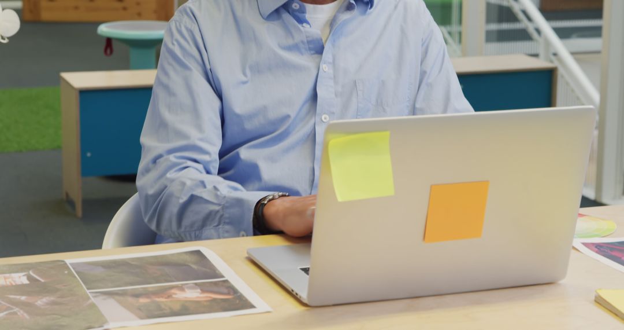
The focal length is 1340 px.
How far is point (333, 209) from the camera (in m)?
1.560
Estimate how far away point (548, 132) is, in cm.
160.5
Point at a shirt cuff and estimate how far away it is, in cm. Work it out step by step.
Pixel: (240, 212)
Opposite edges: (226, 237), (252, 191)
Size in pixels = √((252 - 226)² + (237 - 191)²) = 53 px
Physical size ≈ 7.7 cm
Distance from the camera = focal length · physical size / size in pixels = 1340 · 7.7 / 53 = 194.7 cm
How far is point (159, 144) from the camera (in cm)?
207.2
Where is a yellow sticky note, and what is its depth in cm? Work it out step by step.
Pixel: (361, 165)
Opposite edges: (359, 133), (364, 198)
Size in pixels = √((364 - 359)² + (198 - 133)²) = 65 px
Physical size ≈ 7.6 cm
Distance from the camera = focal length · physical size / size in pixels = 1340 · 7.6 / 65 = 156.7 cm
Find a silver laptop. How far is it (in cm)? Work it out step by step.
Pixel: (410, 214)
Opposite edges: (267, 272), (587, 157)
Size in pixels = √((587 - 267)² + (272 - 157)²) = 340 px
Physical size ≈ 40.9 cm
Distance from the camera = focal length · physical size / size in pixels = 1340 · 40.9 / 340 = 161.2 cm
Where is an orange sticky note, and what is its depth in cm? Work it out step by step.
Pixel: (456, 211)
Opposite edges: (424, 239), (489, 182)
Size in pixels = √((489 - 424)² + (239 - 182)²) = 86 px
Physical size ≈ 10.4 cm
Distance from the camera = focal length · physical size / size in pixels = 1340 · 10.4 / 86 = 162.0 cm
